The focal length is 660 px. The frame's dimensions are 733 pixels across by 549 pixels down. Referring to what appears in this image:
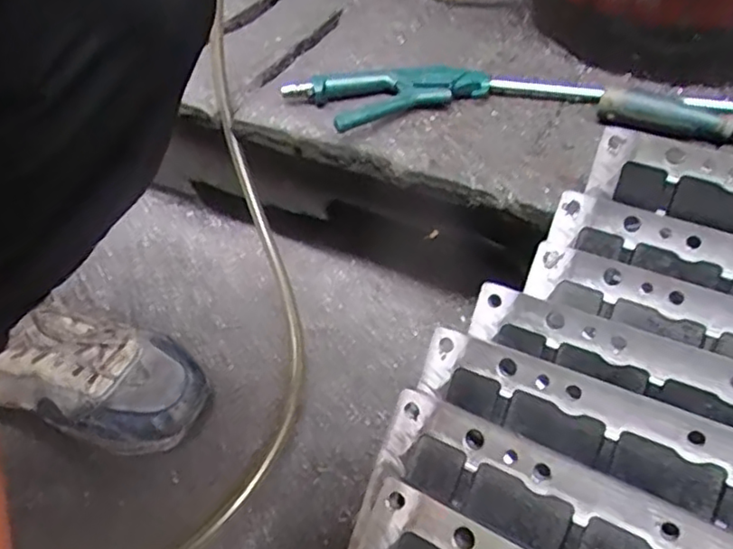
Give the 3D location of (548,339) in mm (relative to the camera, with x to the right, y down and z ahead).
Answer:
(104, 37, 373)

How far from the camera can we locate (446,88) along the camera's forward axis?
1.817ft

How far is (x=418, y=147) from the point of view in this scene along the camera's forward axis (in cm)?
52.0

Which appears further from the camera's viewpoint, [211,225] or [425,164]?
[211,225]

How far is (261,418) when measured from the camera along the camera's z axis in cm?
55.4

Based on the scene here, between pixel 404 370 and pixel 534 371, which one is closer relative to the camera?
pixel 534 371

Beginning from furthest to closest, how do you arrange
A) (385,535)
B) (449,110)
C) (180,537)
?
(449,110), (180,537), (385,535)

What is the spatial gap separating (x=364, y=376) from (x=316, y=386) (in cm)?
4.3

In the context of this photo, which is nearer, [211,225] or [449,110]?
[449,110]

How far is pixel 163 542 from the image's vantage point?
49.6 centimetres

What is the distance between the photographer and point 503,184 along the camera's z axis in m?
0.481

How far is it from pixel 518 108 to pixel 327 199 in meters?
0.184

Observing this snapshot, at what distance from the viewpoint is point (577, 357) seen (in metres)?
0.361

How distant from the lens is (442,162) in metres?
0.504

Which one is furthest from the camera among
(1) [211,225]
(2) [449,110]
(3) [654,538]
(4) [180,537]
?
(1) [211,225]

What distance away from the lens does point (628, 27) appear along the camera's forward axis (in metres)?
0.593

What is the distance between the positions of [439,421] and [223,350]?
0.301m

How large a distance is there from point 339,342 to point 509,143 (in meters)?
0.236

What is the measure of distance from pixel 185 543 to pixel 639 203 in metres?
0.403

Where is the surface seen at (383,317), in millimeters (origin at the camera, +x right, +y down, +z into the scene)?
(16, 40, 619)

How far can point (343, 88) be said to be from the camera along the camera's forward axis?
575mm

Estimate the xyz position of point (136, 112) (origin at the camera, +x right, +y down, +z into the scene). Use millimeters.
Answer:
(-104, -73, 301)

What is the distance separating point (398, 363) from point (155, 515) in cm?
23.0
